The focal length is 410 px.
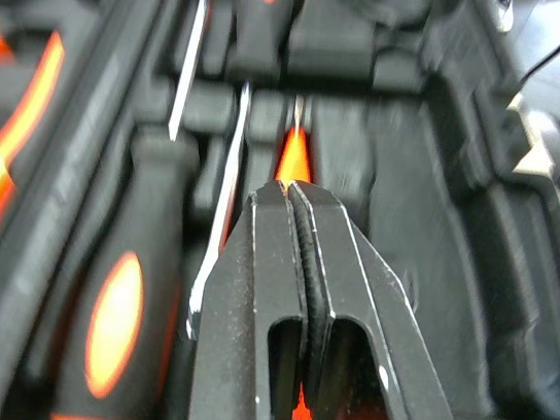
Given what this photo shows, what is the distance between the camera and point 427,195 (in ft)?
0.527

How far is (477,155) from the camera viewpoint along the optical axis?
0.159 m

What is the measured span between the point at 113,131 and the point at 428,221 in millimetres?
120

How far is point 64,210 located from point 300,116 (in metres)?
0.094

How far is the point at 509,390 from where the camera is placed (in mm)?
119

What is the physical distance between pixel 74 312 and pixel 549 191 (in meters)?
0.155

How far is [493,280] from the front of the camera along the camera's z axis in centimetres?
13.8

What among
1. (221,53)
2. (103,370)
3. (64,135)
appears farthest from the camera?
(221,53)

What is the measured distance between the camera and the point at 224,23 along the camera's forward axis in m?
0.189

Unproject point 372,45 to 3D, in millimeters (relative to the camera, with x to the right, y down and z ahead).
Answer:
(42, -75, 184)

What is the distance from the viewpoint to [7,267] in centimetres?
10.5

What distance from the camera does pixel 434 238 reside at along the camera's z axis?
0.150 metres

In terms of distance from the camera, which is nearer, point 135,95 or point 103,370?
point 103,370

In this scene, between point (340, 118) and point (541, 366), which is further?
point (340, 118)

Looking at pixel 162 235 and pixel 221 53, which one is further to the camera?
pixel 221 53

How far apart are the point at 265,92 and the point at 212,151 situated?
41mm

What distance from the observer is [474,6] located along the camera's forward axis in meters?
0.209

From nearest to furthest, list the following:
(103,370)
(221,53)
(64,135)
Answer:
(103,370), (64,135), (221,53)

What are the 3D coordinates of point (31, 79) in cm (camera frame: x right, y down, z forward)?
(-9.6, -5.0, 15.1)

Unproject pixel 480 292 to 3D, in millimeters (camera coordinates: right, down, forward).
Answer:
(68, 28, 139)

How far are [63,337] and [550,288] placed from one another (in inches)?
5.52

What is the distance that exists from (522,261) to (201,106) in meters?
0.126

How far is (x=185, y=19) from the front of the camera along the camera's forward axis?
0.624 feet
